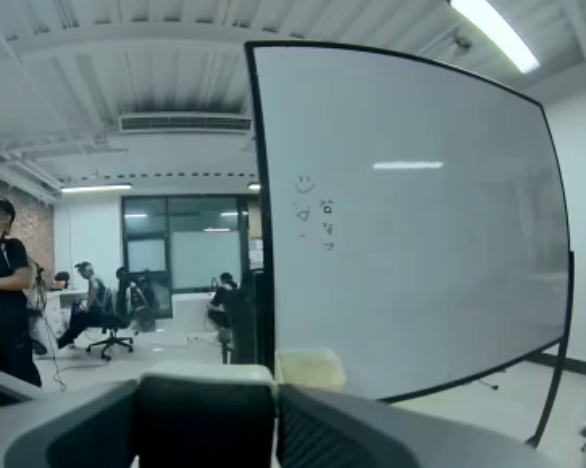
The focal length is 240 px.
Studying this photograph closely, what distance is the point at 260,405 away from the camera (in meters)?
0.08

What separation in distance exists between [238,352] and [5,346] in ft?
4.83

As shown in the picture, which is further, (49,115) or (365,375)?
(49,115)

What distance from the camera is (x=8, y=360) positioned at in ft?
2.21

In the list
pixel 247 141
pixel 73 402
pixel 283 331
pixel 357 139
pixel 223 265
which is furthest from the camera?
pixel 223 265

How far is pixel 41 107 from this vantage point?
4.597ft

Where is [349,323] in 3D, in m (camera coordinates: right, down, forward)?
(0.125, 0.184, 0.509)

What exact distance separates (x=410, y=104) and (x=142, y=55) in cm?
205.3

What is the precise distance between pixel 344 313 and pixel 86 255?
4033mm

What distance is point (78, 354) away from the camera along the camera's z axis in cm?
194.7

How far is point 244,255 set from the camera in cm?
385.7

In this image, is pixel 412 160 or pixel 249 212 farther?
pixel 249 212

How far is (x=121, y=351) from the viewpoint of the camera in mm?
2287

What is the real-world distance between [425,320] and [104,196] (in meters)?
4.19

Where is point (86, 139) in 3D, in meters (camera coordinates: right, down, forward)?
(-2.152, -1.129, 1.956)

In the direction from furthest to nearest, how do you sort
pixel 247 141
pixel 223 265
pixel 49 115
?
1. pixel 223 265
2. pixel 247 141
3. pixel 49 115

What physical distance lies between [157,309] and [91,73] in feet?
10.55

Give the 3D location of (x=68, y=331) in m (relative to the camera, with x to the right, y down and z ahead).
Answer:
(-2.618, 1.173, 1.941)

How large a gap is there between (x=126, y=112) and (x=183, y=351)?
2917 millimetres

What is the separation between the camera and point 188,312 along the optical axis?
3.10 metres

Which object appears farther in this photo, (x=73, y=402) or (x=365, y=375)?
(x=365, y=375)

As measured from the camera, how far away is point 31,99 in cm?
125.4

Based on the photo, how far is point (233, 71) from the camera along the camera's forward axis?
2.06m
